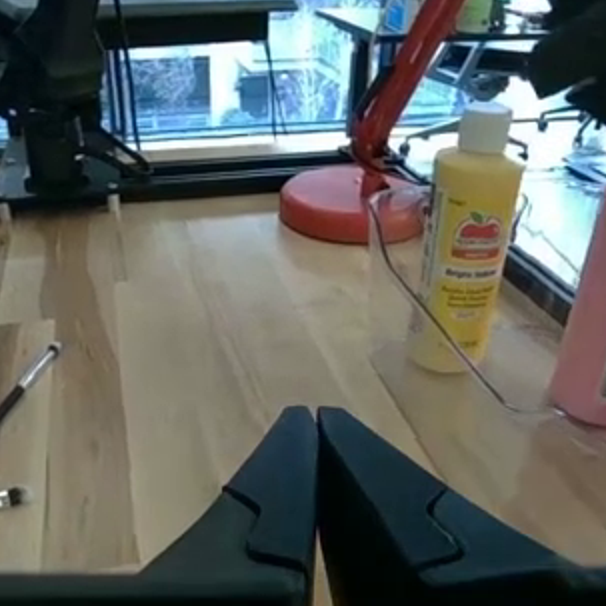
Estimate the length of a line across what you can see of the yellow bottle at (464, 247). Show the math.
True size ≈ 16.7 cm
Opposite edges: (441, 373), (491, 102)
Size in pixels = sqrt((491 - 441)^2 + (373 - 102)^2) = 276 px
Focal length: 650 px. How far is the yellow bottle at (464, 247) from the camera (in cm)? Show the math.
Distance from the camera = focal length * true size / size in pixels = 650 * 16.7 / 276 = 39.3 cm
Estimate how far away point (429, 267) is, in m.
0.39
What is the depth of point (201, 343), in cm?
45.1
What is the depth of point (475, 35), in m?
2.32
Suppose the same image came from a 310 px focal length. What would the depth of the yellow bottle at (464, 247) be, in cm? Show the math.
Distance from the camera = focal length * true size / size in pixels = 310 * 16.7 / 276 = 18.8 cm
